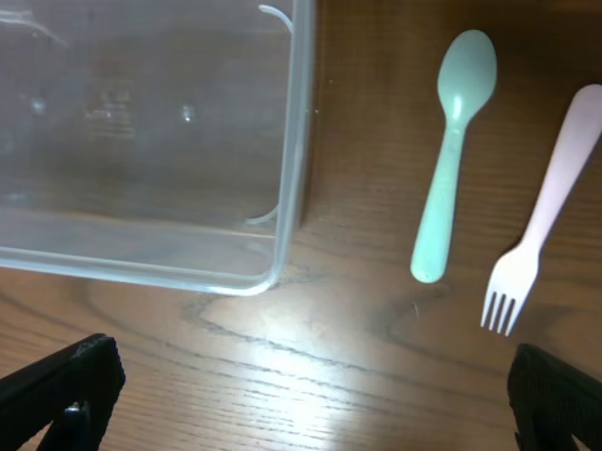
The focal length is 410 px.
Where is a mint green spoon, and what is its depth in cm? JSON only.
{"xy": [467, 80], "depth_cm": 24.4}
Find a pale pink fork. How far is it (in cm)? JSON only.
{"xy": [514, 276], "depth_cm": 25.7}
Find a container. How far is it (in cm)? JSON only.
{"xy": [109, 112], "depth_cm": 29.2}
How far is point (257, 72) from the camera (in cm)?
27.1
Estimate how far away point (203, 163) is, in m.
0.285
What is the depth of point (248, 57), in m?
0.270
